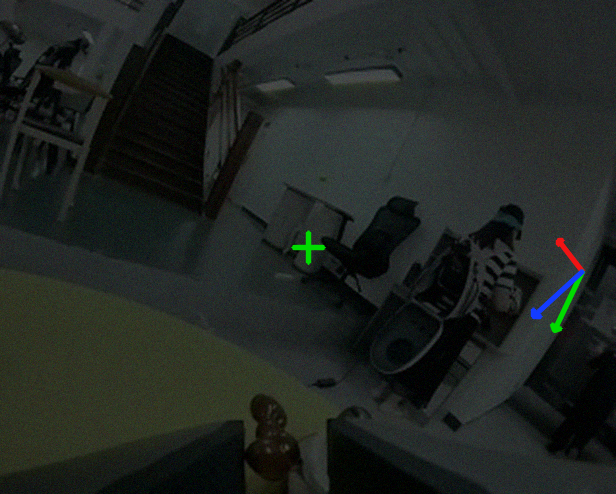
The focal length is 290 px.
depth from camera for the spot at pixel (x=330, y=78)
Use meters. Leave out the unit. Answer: 3.18
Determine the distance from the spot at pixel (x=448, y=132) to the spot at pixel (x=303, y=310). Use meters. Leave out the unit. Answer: 2.08
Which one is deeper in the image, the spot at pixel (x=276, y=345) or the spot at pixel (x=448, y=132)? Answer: spot at pixel (x=448, y=132)
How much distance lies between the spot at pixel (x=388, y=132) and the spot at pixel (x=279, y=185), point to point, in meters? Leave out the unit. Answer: 1.67
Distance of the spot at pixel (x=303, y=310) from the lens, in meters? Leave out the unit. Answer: 1.94
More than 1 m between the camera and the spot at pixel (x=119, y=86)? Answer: yes
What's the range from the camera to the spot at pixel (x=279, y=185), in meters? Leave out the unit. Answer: 4.07
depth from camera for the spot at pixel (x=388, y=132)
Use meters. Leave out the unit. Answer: 3.03
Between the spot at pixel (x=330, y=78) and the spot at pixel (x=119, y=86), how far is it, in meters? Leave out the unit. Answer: 2.24
